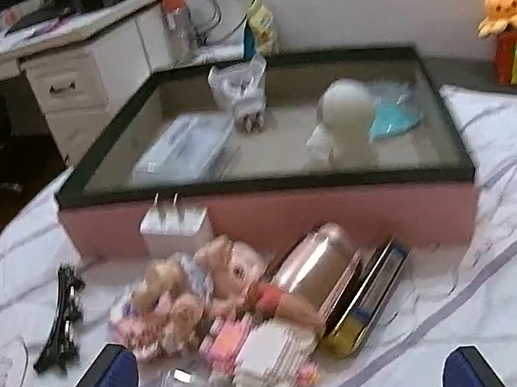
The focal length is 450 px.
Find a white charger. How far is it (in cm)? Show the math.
Pixel: (181, 229)
Edge pixels: (139, 229), (210, 220)
Size in pixels = sqrt((210 - 139)**2 + (229 - 220)**2) = 72 px
Physical size ~ 4.3 cm
Distance = focal length * physical size / size in pixels = 450 * 4.3 / 72 = 26.9 cm
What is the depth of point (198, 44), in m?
1.511
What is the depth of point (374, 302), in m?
0.232
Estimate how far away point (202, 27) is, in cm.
147.6
